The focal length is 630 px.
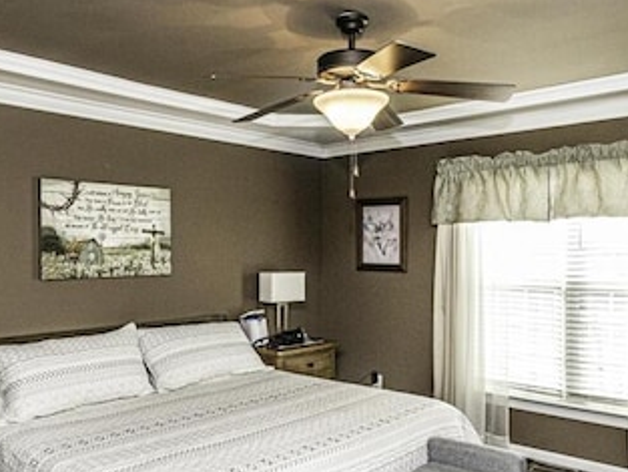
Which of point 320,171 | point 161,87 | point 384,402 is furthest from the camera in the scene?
point 320,171

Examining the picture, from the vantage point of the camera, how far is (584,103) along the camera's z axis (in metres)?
4.24

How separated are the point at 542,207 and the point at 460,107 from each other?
3.03 ft

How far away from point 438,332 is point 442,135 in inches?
61.5

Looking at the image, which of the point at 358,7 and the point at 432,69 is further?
the point at 432,69

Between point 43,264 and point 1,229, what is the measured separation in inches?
12.4

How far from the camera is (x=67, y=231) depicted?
4011 mm

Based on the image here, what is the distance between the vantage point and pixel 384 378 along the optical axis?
17.7 ft

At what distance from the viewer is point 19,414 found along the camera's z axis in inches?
122

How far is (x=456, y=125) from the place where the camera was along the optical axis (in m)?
4.89

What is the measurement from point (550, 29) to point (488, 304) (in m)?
2.29

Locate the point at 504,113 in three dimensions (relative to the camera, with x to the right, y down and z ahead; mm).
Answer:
(1367, -871, 4562)

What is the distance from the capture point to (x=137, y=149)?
14.6ft

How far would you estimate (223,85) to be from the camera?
4.03m

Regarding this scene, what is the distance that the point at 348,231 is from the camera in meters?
5.66

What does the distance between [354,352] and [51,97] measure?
3202 mm

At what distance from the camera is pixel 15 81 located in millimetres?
3653

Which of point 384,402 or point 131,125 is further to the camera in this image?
point 131,125

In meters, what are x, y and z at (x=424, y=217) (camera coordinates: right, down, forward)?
(0.90, -0.14, 5.16)

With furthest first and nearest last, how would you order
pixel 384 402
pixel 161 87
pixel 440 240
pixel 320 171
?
pixel 320 171 → pixel 440 240 → pixel 161 87 → pixel 384 402

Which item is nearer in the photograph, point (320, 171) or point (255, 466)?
point (255, 466)

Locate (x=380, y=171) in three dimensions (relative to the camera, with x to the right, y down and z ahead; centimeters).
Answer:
(57, -55, 548)

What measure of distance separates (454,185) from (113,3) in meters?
2.97
